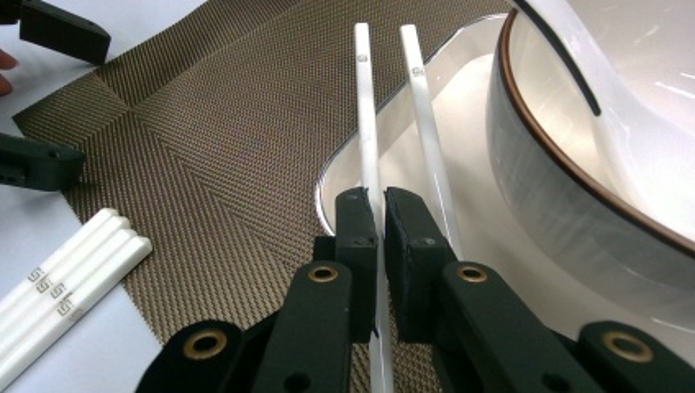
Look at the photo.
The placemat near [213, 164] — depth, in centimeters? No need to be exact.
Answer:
around 16 cm
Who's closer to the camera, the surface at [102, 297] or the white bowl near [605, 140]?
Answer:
the white bowl near [605, 140]
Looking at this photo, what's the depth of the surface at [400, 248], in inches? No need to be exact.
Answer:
around 3 in
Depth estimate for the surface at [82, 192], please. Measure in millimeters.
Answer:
around 165 mm
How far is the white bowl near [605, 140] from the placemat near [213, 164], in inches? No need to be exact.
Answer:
around 6 in
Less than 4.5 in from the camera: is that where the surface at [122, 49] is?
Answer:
no
